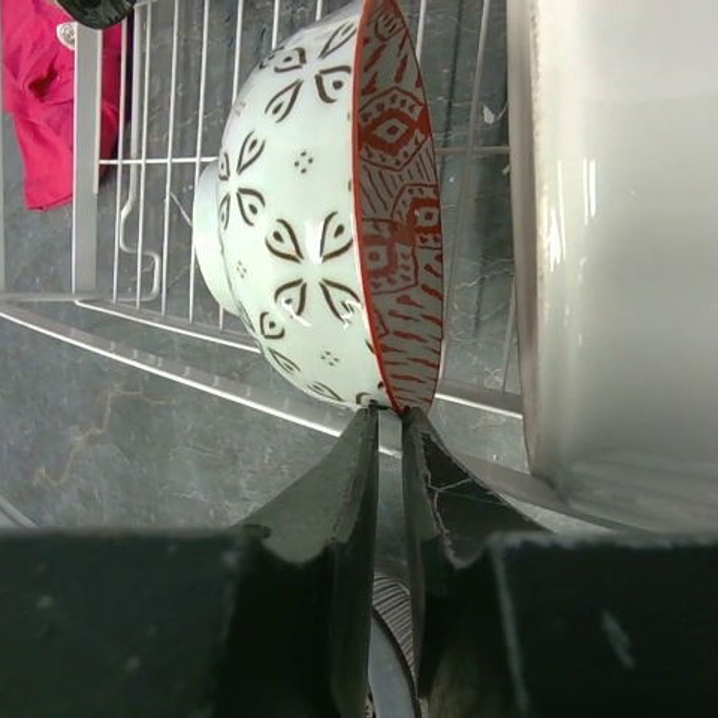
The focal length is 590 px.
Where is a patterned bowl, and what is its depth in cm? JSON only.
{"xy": [323, 253], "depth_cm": 12.0}
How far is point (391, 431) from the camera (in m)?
0.145
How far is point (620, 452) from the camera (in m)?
0.083
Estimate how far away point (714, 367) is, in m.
0.068
